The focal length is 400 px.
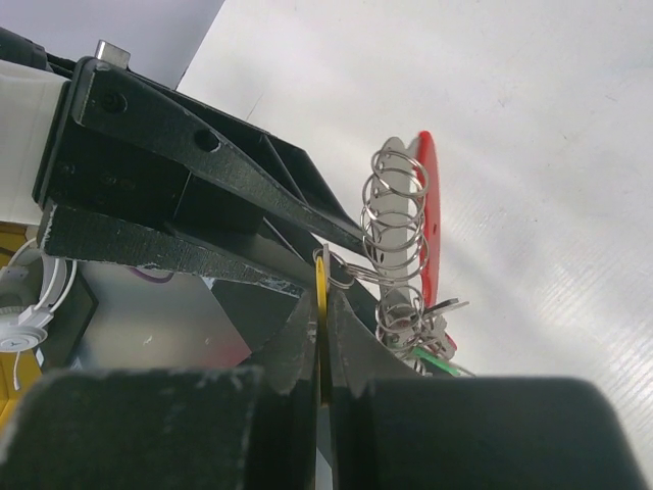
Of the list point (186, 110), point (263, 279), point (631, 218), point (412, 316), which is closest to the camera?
point (186, 110)

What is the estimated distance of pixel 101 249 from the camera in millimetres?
149

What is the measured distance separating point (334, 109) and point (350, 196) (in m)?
0.118

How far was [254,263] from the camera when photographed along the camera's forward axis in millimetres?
160

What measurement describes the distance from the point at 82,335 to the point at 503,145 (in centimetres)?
76.7

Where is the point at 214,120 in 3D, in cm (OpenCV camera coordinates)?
(-4.8, -5.5, 16.7)

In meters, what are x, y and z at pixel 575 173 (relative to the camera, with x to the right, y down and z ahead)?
(0.209, -0.065, 0.332)

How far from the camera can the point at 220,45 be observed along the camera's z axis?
644 millimetres

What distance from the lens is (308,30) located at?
0.536m

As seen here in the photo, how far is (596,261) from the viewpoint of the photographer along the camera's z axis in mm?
315

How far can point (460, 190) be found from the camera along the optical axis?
15.21 inches

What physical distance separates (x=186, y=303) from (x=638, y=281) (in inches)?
21.13

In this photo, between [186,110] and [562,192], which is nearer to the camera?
[186,110]

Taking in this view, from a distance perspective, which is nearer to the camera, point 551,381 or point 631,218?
point 551,381

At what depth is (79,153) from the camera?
5.63 inches

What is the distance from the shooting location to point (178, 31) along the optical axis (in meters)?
0.717

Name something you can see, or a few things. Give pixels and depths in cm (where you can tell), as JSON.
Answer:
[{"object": "red key", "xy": [431, 205]}, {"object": "table", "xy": [531, 123], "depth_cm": 35.8}, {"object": "yellow key", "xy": [321, 281], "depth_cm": 13.5}]

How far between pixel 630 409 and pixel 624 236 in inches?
5.11
